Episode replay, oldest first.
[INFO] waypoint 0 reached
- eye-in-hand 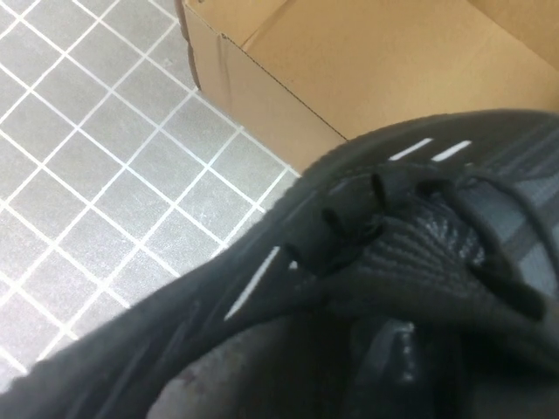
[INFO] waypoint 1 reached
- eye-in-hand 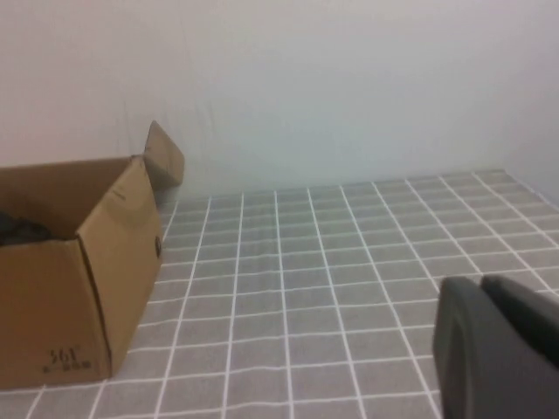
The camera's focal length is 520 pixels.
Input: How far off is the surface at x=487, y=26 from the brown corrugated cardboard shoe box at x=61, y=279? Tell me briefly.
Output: Around 24.2 inches.
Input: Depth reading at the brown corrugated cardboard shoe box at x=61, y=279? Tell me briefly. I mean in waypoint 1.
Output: Depth: 14.6 inches.
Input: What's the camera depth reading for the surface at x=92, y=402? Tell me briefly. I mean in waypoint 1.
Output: Somewhere near 15.5 inches.
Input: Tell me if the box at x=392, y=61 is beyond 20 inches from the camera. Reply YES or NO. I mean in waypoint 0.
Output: NO
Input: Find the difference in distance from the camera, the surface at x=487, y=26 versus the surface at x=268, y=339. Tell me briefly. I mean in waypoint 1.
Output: Estimated 9.9 inches.
